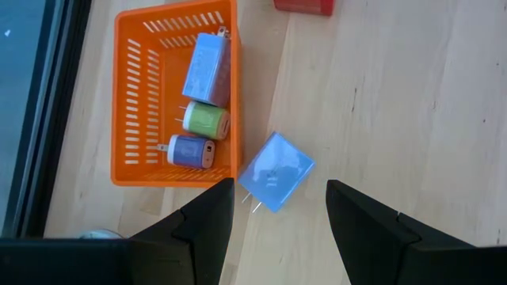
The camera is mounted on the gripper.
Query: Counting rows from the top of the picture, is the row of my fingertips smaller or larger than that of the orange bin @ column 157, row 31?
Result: Larger
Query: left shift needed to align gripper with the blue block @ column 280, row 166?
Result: No
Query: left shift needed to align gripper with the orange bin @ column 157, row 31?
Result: Yes
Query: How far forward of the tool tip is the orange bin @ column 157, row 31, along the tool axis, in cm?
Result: 16.9 cm
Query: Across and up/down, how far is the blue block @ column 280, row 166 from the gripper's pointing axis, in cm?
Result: Right 1.1 cm, down 3.6 cm
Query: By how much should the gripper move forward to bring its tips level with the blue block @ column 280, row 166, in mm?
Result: 101 mm
